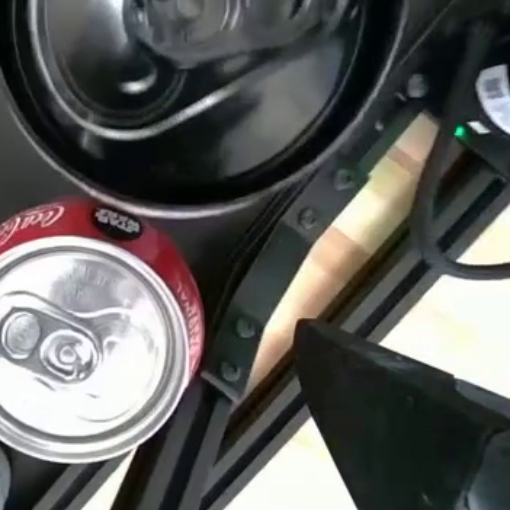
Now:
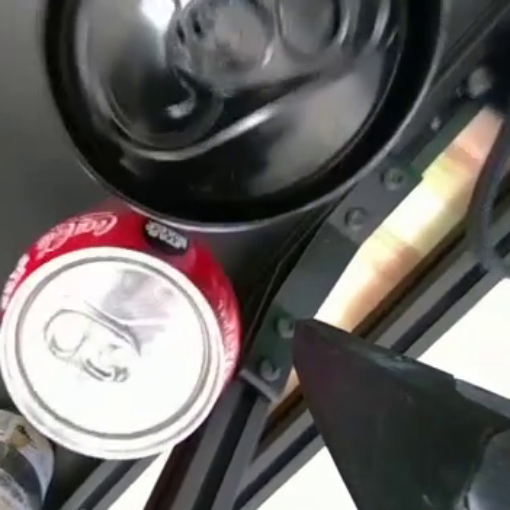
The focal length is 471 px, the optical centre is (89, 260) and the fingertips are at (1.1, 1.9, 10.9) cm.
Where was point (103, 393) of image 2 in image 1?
[63, 394]
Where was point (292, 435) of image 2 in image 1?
[252, 436]
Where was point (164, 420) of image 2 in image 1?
[128, 420]
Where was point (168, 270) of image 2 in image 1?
[125, 257]
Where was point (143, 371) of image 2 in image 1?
[105, 367]
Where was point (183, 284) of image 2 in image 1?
[143, 271]
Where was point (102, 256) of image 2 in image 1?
[53, 247]
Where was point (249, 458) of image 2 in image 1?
[213, 459]
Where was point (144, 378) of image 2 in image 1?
[106, 375]
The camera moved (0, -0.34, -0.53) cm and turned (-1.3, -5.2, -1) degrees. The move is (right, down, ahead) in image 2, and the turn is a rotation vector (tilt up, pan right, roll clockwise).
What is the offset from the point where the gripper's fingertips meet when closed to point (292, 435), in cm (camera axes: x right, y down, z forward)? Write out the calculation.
Match in image 1: (252, 436)
Lens distortion: small
Corrected for the turn = (252, 436) rotated by (1.3, 5.2, 1) degrees = (297, 433)
Shift in x = 297 - 292 = 5 px, too small to triangulate
Depth by eye: about 22.8 cm
Right of the camera = (x - centre x) * depth / focal length = (292 - 89) * 22.8 / 471 = 9.8 cm
Down from the camera = (y - centre y) * depth / focal length = (435 - 260) * 22.8 / 471 = 8.5 cm
From the fingertips = (right, down, depth) - fingertips = (9.8, 8.5, 22.8) - (1.1, 1.9, 10.9) = (8.7, 6.6, 11.9) cm
Between the fingers? no
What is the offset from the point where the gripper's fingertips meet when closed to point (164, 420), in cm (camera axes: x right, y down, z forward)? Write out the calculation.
Match in image 1: (128, 420)
Lens distortion: small
Corrected for the turn = (128, 420) rotated by (1.3, 5.2, 1) degrees = (168, 411)
Shift in y = 411 - 420 = -9 px, too small to triangulate
Depth by eye: about 11.7 cm
Right of the camera = (x - centre x) * depth / focal length = (164 - 89) * 11.7 / 471 = 1.9 cm
Down from the camera = (y - centre y) * depth / focal length = (420 - 260) * 11.7 / 471 = 4.0 cm
From the fingertips = (right, down, depth) - fingertips = (1.9, 4.0, 11.7) - (1.1, 1.9, 10.9) = (0.8, 2.1, 0.8) cm
Between the fingers? no
